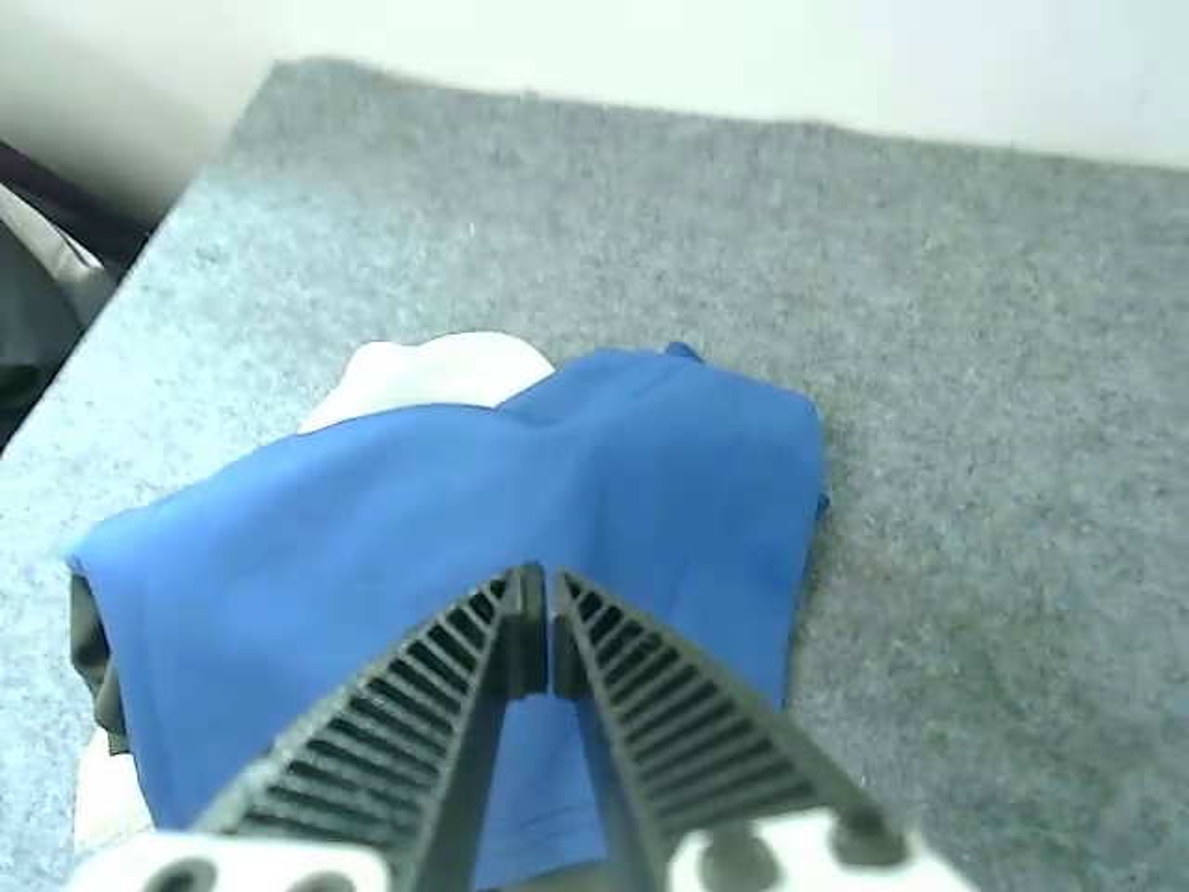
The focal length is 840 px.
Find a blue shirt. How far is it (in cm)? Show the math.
Pixel: (467, 539)
Opposite edges: (111, 646), (824, 498)
Span in pixels = √((824 - 111)² + (646 - 498)²) = 728 px
True span ≈ 25.2 cm
Distance = focal length · true span / span in pixels = 840 · 25.2 / 728 = 29.1 cm
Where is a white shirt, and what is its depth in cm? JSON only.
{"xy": [437, 368], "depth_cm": 38.5}
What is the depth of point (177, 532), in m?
0.279
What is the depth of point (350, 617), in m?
0.277
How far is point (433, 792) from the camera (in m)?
0.085
